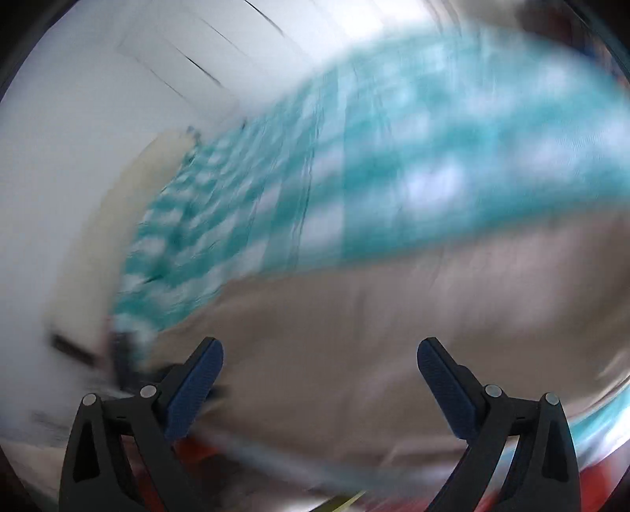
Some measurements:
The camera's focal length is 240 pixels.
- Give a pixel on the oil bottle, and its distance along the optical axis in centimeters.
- I can't spot any oil bottle.
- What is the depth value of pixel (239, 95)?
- 175.8 centimeters or so.
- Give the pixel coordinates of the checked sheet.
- (354, 177)
